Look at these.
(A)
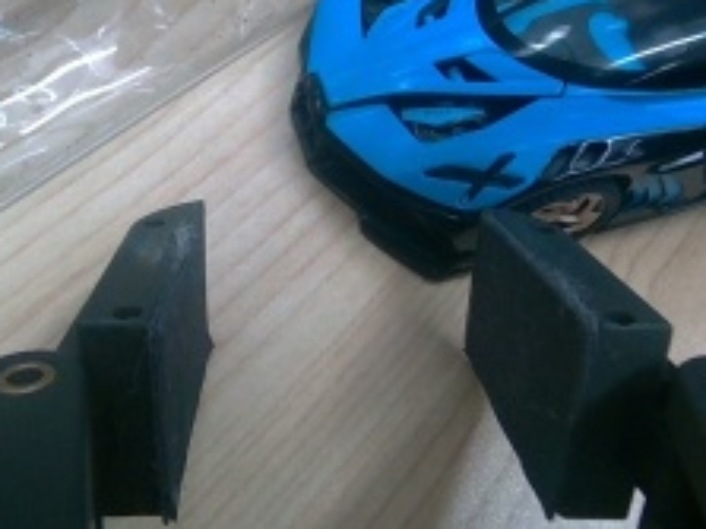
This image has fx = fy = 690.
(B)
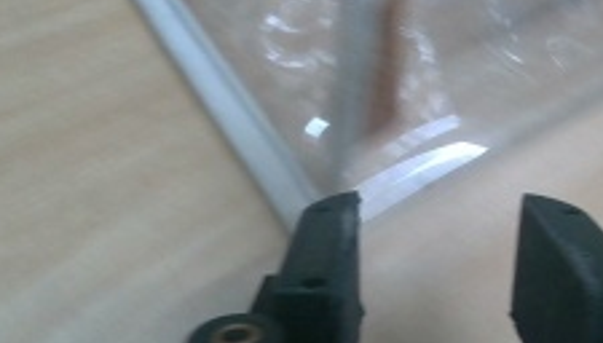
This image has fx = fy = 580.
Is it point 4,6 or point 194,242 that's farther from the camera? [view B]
Point 4,6
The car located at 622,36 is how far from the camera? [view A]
4.4 inches
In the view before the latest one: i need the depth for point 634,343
2.8 inches
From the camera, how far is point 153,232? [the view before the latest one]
3.4 inches
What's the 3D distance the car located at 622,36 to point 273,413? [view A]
3.2 inches
